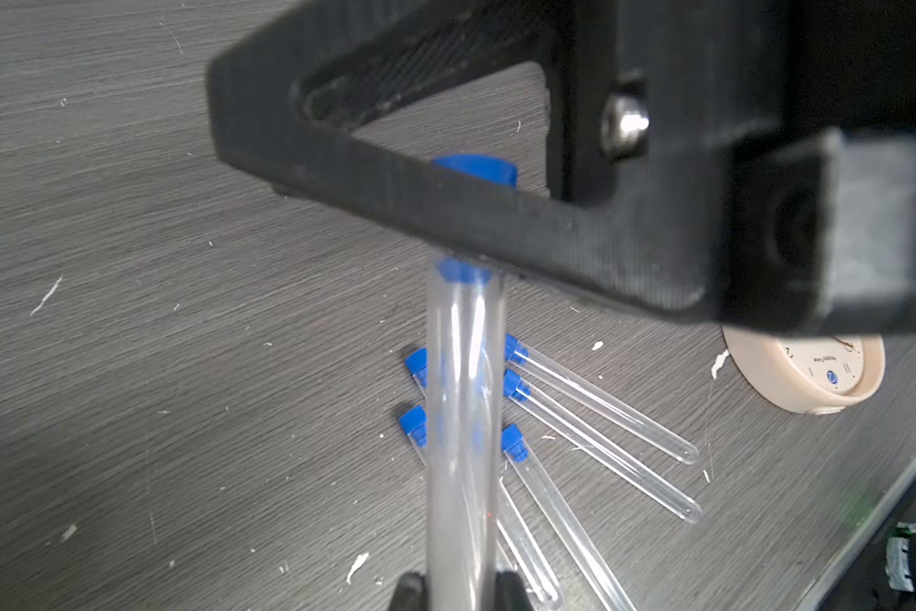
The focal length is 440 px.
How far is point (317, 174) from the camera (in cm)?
6.6
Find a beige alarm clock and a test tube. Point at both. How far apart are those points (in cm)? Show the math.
Beige alarm clock: pixel (810, 374), depth ≈ 33.3 cm
Test tube: pixel (542, 489), depth ≈ 27.1 cm
Gap across the image ≈ 22.5 cm
Depth gap = 33.3 - 27.1 = 6.2 cm
Total distance = √(gap across the image² + depth gap²) = √(22.5² + 6.2²) = 23.3 cm
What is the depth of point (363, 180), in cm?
6.5
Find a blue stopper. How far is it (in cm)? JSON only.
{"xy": [516, 445], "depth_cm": 26.8}
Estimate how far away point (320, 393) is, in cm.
25.6
